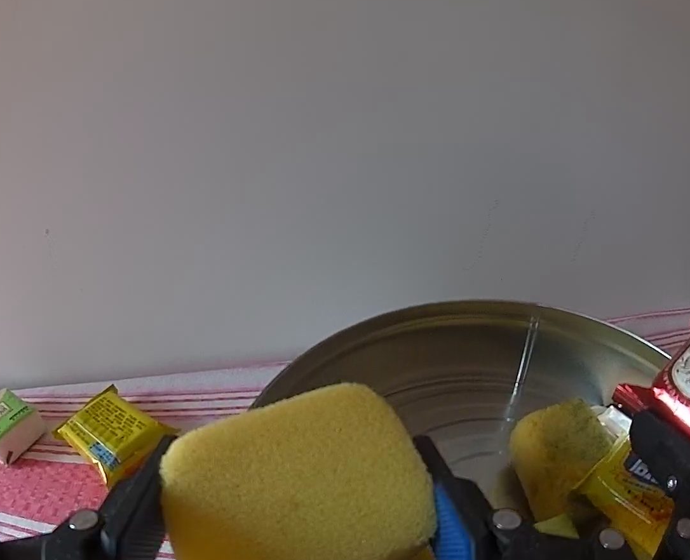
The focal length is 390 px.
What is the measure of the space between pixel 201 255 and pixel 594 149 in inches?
12.86

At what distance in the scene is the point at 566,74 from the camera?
240 mm

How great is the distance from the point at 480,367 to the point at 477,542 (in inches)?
7.54

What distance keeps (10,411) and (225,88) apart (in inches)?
10.84

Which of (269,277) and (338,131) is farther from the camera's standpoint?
(269,277)

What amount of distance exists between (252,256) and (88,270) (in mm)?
127

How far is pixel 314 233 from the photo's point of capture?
0.266m

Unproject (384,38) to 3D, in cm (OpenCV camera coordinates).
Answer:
(3.0, -15.9, 21.9)

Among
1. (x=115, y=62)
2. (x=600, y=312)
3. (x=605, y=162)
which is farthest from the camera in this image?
(x=600, y=312)

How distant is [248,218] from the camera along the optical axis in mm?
254

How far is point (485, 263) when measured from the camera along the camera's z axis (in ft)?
0.968

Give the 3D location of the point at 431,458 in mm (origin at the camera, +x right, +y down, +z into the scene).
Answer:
(25, 48, 99)

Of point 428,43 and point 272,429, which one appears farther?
point 428,43

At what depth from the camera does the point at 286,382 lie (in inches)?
7.04

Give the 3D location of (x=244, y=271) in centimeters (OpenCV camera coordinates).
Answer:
(-7.0, -0.7, 26.8)

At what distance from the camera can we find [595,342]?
0.217 meters

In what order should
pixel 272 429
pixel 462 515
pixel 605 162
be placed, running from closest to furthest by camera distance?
1. pixel 462 515
2. pixel 272 429
3. pixel 605 162

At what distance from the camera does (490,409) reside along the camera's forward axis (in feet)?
0.777

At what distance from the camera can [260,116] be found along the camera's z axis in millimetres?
229

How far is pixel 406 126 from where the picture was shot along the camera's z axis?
246 millimetres

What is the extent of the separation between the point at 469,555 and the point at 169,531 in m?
0.072

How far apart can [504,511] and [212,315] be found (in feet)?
0.807
